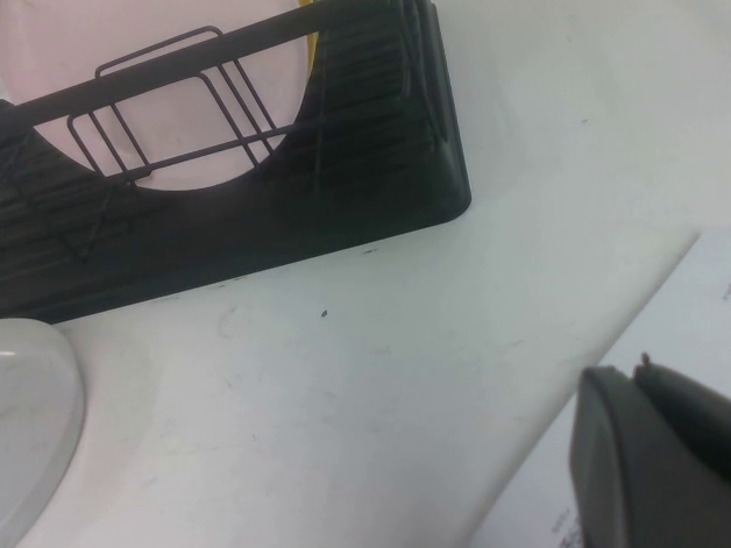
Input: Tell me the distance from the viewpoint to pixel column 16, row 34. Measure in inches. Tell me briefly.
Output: Seen from the camera, pixel column 16, row 34 lies at a depth of 17.3 inches.
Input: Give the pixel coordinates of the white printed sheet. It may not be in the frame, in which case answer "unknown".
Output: column 690, row 308
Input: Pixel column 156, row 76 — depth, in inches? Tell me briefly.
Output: Relative to the camera, pixel column 156, row 76 sits at a depth of 14.2 inches.
